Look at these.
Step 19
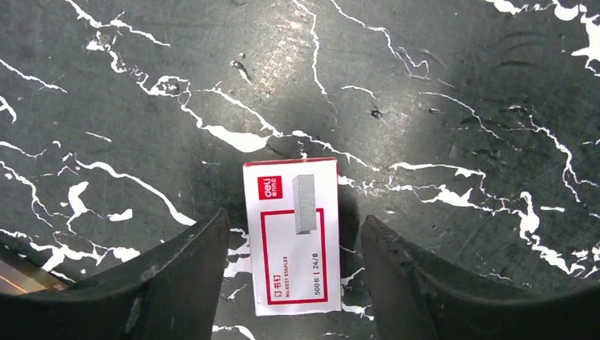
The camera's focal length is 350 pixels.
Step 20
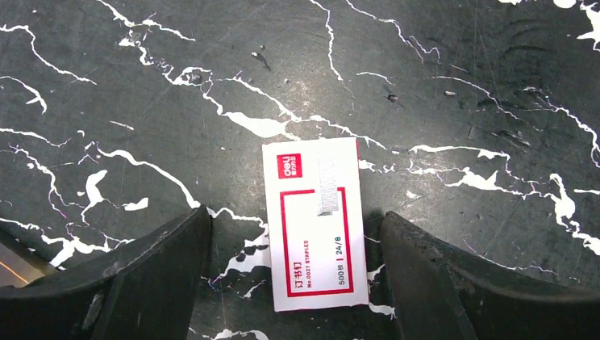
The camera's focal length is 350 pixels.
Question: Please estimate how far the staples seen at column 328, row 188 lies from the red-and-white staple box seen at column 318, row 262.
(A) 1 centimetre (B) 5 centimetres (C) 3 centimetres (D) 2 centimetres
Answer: C

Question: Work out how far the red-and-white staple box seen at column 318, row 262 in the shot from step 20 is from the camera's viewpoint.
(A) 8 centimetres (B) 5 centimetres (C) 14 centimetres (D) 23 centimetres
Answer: C

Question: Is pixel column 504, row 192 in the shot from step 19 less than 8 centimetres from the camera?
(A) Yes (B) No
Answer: B

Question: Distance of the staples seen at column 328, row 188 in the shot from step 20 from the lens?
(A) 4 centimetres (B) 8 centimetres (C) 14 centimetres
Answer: C

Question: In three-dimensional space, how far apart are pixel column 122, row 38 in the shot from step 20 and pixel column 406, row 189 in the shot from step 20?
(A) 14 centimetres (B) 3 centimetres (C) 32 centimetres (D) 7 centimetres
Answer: A

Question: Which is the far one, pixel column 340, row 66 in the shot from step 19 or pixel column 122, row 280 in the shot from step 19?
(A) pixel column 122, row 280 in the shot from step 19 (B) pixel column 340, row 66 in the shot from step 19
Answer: B

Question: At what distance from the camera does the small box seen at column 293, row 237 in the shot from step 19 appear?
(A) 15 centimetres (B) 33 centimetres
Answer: A

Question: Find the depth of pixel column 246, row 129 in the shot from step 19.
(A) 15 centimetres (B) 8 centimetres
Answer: A

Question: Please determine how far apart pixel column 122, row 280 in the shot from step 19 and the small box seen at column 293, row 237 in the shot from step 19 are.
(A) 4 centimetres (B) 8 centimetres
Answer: B

